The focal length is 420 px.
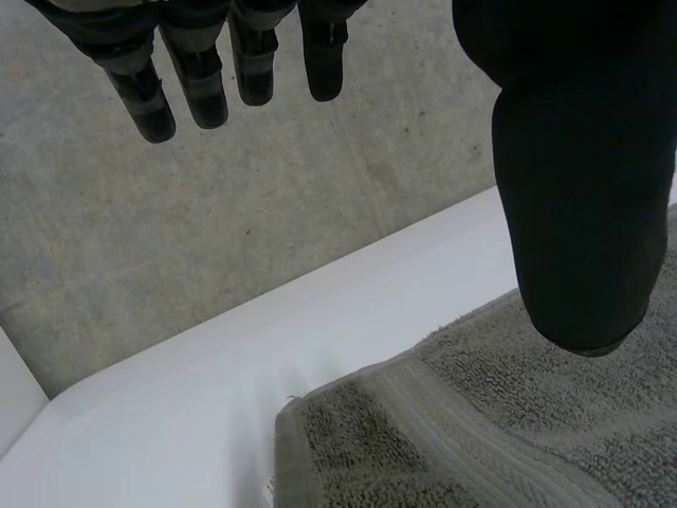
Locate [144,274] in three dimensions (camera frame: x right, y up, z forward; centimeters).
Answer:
(-29.0, -2.5, 61.5)

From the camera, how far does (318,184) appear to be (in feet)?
2.193

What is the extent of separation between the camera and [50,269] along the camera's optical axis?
0.581 meters

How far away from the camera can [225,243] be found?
0.641 metres

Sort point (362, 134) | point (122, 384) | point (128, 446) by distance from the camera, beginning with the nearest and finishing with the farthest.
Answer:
point (128, 446), point (122, 384), point (362, 134)

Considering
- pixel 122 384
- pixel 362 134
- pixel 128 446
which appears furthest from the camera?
pixel 362 134

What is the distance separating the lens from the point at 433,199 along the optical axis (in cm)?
72.7

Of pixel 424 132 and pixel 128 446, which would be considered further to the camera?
pixel 424 132

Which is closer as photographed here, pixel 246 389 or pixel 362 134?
pixel 246 389

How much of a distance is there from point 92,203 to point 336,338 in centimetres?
40.8

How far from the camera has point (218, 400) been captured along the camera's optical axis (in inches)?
16.02

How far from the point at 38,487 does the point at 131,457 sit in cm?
9.2

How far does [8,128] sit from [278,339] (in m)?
0.456

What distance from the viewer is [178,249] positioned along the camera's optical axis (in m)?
0.623

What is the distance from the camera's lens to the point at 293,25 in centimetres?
62.2

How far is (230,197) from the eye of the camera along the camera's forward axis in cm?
63.3

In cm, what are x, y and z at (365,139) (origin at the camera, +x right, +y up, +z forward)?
(4.2, 19.4, 67.9)

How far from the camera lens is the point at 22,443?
1.556 ft

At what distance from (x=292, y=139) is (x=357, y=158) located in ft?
0.358

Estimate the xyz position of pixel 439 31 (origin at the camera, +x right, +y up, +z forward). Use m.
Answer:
(0.166, 0.377, 0.687)

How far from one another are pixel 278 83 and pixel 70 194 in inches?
13.31

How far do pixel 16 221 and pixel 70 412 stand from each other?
0.269 m
